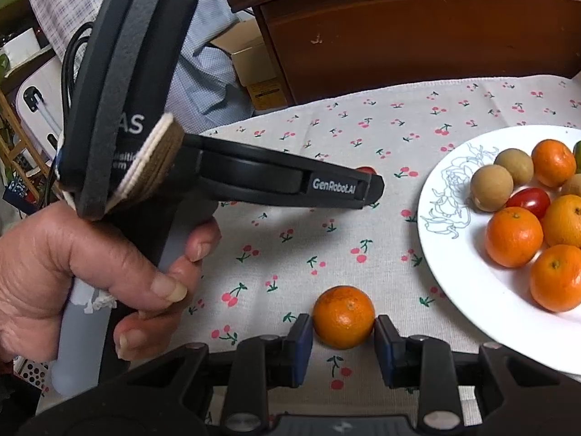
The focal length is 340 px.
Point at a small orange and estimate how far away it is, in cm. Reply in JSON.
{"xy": [343, 317], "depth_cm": 13.8}
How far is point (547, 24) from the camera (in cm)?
26.6
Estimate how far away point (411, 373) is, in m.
0.097
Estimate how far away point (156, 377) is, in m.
0.072
